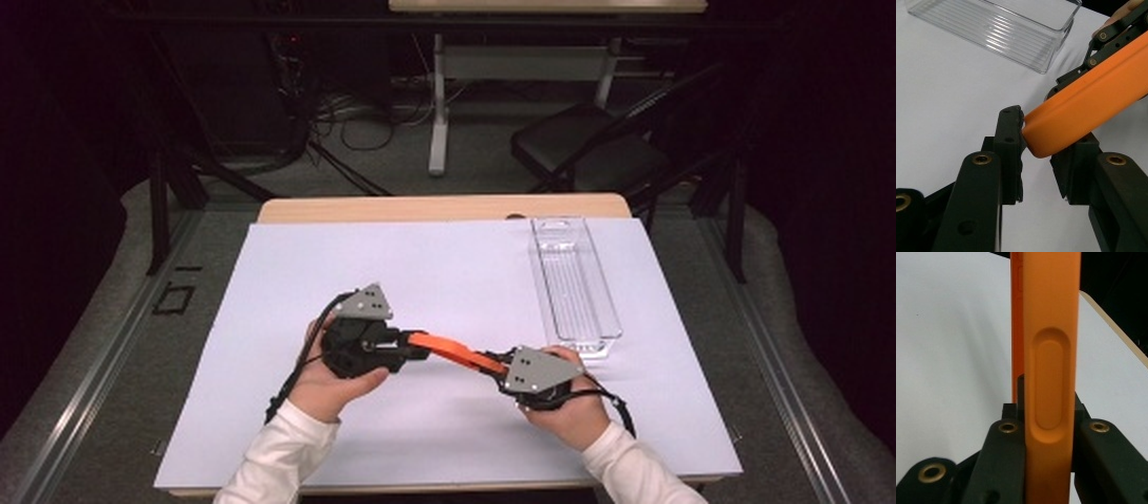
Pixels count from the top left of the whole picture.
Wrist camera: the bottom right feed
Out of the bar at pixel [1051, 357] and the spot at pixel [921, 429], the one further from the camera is the spot at pixel [921, 429].
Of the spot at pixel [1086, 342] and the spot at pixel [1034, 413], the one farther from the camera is the spot at pixel [1086, 342].
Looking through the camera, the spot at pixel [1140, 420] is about 29.6 centimeters away.
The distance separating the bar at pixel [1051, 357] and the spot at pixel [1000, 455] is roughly 2.9 centimeters.
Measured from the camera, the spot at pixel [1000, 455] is 6.1 centimeters away.
